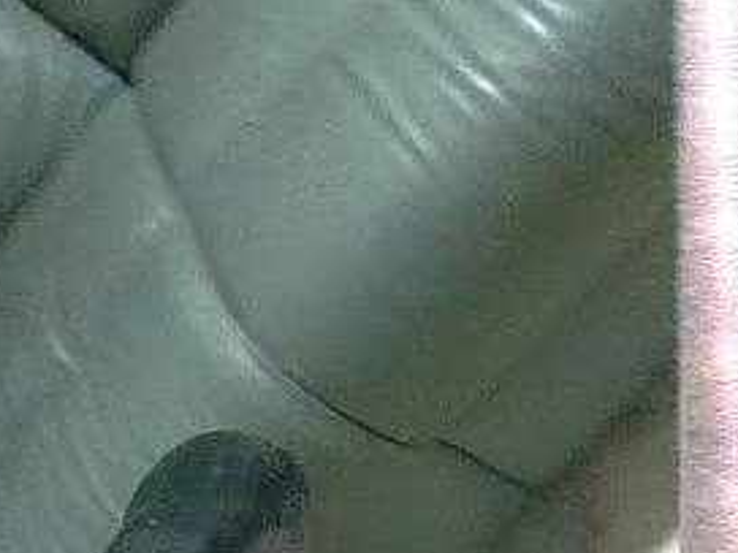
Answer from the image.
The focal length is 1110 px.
(1) Please verify whether the lens is less than 10 centimeters from the spot at (714, 407).
[a] Yes [b] No
Solution: a
(2) what is distance of the spot at (454, 69) to the camera
[a] 24.8 centimeters [b] 69.0 centimeters [c] 49.1 centimeters [d] 34.9 centimeters
Solution: b
(3) Identify the one closer to the camera: the spot at (535, 459) or the spot at (495, 212).
[a] the spot at (535, 459) [b] the spot at (495, 212)
Solution: b
(4) Which one is more in the foreground, the spot at (221, 96) or the spot at (1, 242)?
[a] the spot at (221, 96) [b] the spot at (1, 242)
Solution: a
(5) In three-dimensional space, how far apart are the spot at (454, 69) and the spot at (1, 242)?
[a] 79.9 centimeters [b] 54.3 centimeters
Solution: b
(6) Estimate depth: the spot at (177, 107).
[a] 63.5 centimeters [b] 93.2 centimeters [c] 136.6 centimeters
Solution: b
